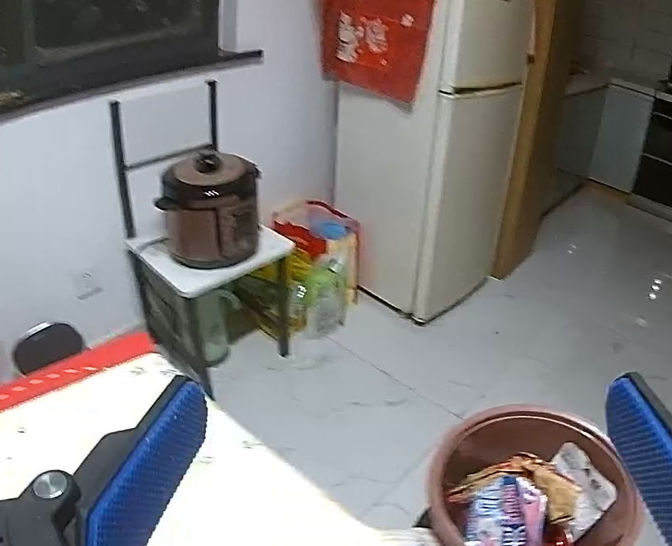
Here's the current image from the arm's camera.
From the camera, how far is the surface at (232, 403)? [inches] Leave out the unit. 59.4
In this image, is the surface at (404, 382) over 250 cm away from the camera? Nope.
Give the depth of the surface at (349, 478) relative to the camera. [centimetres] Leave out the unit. 128.5
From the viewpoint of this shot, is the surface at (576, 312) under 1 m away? Nope.
